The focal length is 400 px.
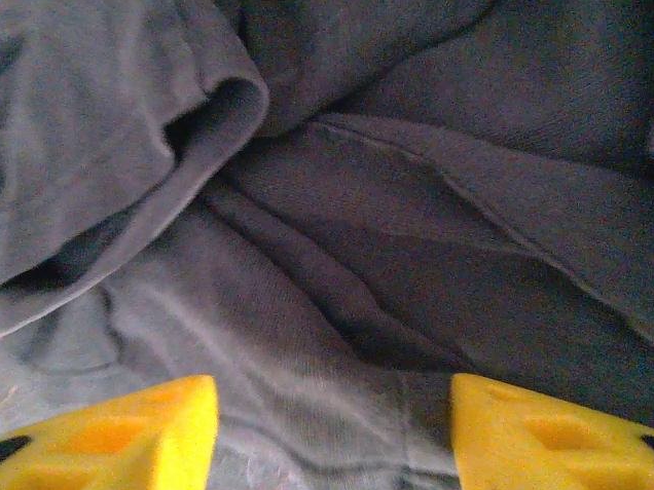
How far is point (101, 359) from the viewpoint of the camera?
0.479 ft

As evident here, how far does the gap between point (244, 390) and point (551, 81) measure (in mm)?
113

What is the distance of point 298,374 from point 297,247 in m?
0.04

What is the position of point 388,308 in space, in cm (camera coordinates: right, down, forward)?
(1.6, 1.7, 10.7)

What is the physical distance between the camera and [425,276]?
4.05 inches

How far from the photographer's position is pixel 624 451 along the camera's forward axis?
59mm

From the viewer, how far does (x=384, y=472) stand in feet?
0.34

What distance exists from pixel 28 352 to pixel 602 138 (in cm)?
19.6

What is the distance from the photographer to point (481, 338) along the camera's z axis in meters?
0.10

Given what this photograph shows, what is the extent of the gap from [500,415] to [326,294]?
2.10 inches

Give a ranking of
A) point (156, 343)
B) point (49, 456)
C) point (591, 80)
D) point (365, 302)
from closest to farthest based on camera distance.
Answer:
point (49, 456), point (591, 80), point (365, 302), point (156, 343)

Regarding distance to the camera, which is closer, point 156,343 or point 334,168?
point 334,168

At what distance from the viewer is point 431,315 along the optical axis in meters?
0.10

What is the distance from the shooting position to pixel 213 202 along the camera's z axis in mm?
126

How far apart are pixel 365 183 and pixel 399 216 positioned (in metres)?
0.01

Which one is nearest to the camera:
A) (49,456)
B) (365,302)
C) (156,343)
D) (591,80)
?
(49,456)

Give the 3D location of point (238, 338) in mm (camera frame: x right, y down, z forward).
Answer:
(-24, 26, 111)

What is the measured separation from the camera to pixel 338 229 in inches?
4.39

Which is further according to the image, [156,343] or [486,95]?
[156,343]

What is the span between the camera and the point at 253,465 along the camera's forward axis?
0.466 ft

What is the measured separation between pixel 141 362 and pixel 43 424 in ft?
0.24

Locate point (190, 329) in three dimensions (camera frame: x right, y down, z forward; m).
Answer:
(-0.042, 0.026, 0.124)
